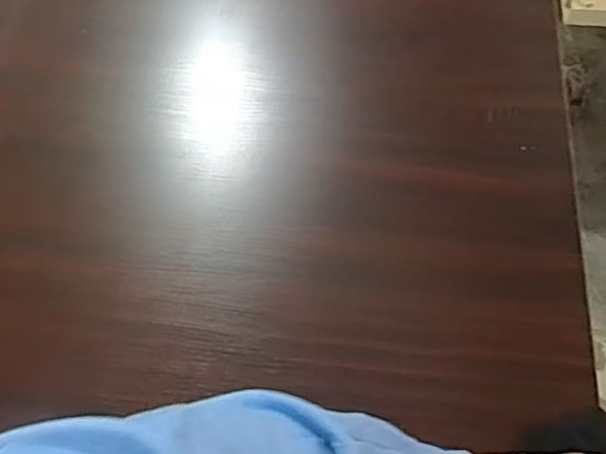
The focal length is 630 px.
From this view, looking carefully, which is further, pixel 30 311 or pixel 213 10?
pixel 213 10

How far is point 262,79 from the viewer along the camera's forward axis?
28.47 inches

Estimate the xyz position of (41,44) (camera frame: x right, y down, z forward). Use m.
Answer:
(-0.305, -0.213, 0.707)

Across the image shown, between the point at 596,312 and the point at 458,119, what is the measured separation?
3.271ft

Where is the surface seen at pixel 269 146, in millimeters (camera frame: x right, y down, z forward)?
(-38, -93, 703)

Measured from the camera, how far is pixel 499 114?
0.666 metres

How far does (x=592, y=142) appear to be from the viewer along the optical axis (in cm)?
182.0

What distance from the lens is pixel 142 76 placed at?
28.09 inches

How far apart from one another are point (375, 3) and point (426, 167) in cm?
22.5

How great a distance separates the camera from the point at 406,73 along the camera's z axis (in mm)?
710

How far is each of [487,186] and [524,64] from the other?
152 millimetres

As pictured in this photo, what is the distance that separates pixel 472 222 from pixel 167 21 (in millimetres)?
424

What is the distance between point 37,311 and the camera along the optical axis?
0.602 m

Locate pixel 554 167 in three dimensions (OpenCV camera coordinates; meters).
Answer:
(0.250, -0.061, 0.633)

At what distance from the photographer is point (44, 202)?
0.635 meters

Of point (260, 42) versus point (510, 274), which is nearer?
point (510, 274)

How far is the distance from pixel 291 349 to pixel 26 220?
294 mm

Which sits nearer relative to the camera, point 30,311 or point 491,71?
point 30,311

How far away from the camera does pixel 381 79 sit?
2.340ft

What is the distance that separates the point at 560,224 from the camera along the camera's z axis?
2.010ft

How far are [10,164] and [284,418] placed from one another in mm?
433
